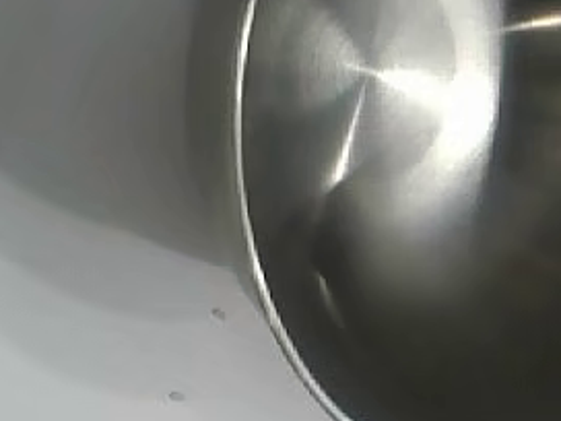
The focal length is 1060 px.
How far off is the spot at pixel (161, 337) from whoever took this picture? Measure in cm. 36.6 centimetres
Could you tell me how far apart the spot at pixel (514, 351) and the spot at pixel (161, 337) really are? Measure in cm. 11.4 centimetres
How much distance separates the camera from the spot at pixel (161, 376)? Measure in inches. 14.5 inches
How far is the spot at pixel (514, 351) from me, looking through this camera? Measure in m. 0.341 metres
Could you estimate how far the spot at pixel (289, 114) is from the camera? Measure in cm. 35.0 centimetres
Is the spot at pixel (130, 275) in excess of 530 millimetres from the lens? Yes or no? no
